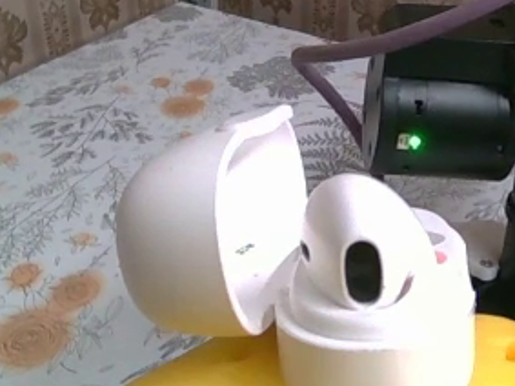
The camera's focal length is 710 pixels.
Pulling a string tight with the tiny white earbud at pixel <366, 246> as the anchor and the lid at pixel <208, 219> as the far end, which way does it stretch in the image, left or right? left
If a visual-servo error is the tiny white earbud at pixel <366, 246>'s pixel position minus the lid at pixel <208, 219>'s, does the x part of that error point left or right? right
